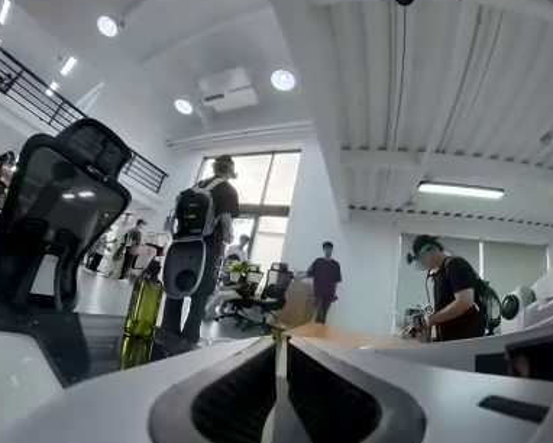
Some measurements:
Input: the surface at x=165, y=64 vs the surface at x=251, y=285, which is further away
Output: the surface at x=165, y=64
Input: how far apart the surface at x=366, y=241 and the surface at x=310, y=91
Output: 3.2 m
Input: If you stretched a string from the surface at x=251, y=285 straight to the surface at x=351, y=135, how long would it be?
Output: 2.8 m
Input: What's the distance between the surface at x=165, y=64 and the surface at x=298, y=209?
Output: 5.2 m
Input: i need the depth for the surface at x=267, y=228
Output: 5.0 m
